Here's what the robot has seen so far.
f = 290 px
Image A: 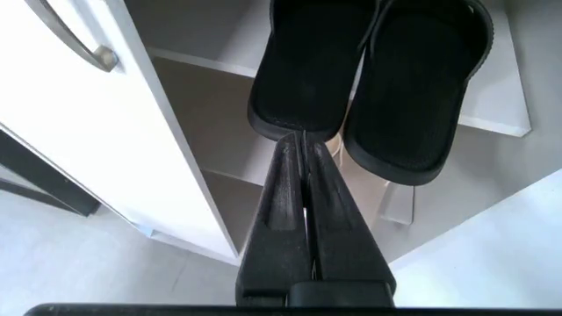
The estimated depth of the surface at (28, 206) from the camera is 81 centimetres.
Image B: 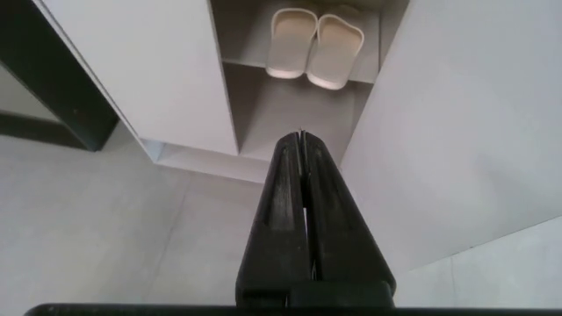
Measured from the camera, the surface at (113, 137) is 91 centimetres away.
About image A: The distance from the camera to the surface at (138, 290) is 71 centimetres.
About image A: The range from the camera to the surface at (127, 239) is 76 centimetres.
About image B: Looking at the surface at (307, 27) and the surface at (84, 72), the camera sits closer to the surface at (307, 27).
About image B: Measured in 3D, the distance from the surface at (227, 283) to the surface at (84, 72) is 70 centimetres.
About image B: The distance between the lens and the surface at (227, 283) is 76 centimetres.
